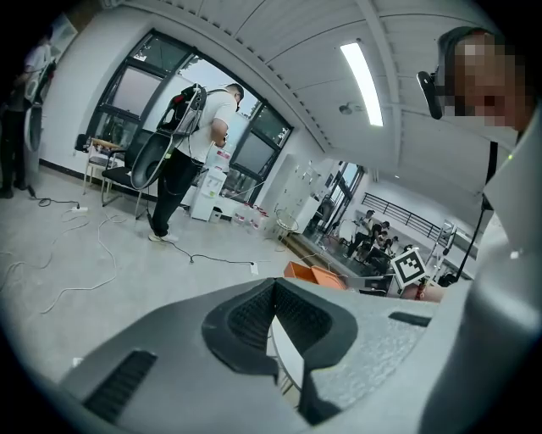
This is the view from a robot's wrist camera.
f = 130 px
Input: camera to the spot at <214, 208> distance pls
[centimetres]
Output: Approximately 219.7 centimetres
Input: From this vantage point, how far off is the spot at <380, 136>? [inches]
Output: Approximately 72.2 inches
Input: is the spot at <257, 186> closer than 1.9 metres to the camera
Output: No
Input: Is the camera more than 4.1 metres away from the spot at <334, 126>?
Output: No
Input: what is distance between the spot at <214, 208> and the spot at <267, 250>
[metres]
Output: Approximately 1.223 metres
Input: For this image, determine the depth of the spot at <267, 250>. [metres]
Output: Approximately 2.262 metres
